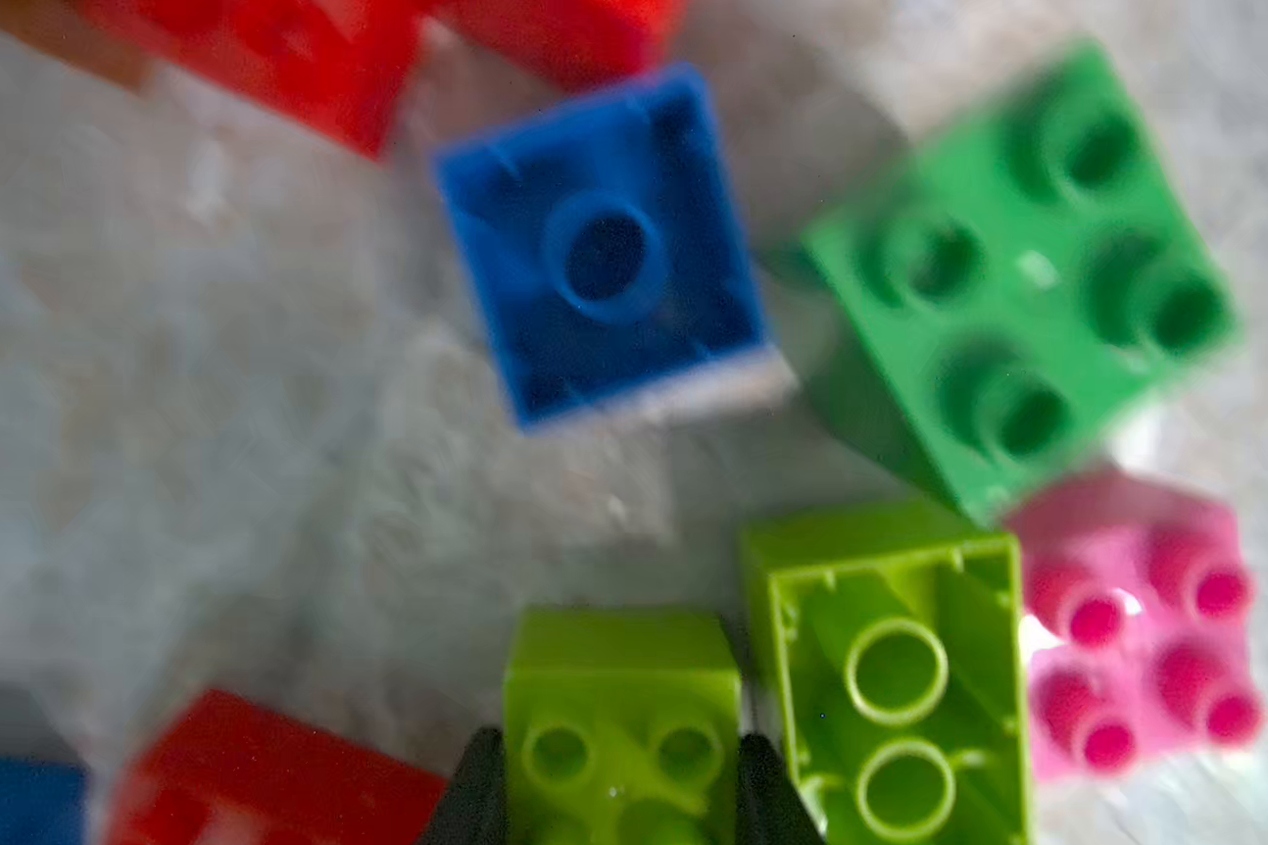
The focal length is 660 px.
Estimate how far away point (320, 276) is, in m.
0.099
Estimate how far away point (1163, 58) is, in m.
0.097
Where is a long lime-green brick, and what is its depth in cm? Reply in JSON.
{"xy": [896, 737], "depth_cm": 9.3}
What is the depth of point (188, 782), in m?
0.090
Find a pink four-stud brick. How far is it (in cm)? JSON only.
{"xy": [1139, 654], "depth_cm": 9.4}
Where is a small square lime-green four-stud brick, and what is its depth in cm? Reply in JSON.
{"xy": [615, 809], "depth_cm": 8.8}
